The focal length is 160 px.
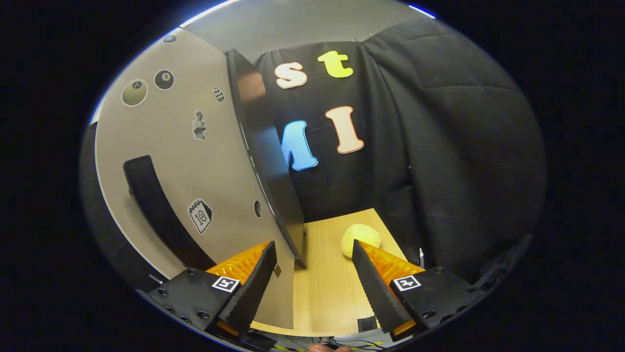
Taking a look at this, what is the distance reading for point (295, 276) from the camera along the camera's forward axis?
0.527 m

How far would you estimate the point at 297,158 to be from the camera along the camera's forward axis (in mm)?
846

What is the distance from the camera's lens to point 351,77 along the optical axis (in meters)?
0.734

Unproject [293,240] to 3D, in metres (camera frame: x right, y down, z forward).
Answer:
(-0.065, 0.224, 0.473)

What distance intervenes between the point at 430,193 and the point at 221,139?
861 mm

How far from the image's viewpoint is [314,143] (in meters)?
0.833

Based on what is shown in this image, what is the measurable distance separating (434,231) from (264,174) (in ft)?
2.822

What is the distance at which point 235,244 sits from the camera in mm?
210

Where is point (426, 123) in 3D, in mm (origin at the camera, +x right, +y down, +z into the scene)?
(533, -301, 551)

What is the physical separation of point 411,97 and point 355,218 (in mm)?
796

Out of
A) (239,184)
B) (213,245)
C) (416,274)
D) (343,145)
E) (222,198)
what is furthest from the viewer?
(343,145)

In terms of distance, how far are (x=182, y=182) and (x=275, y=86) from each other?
85.3 centimetres

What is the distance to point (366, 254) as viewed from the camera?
10.8cm

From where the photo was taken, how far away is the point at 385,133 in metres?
0.760

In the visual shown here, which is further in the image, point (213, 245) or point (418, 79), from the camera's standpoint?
point (418, 79)

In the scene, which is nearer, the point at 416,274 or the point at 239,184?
the point at 416,274

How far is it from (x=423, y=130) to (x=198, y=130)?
0.828 meters

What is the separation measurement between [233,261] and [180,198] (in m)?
0.104

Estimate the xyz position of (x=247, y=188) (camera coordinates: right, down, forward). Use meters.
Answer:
(-0.141, 0.022, 0.315)

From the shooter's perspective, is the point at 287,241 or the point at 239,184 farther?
the point at 287,241

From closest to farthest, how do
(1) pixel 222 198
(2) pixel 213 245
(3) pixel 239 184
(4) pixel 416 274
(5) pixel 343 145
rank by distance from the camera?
(4) pixel 416 274 < (2) pixel 213 245 < (1) pixel 222 198 < (3) pixel 239 184 < (5) pixel 343 145

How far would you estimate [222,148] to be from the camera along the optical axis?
0.243 m

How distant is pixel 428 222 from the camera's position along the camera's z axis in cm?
64.2
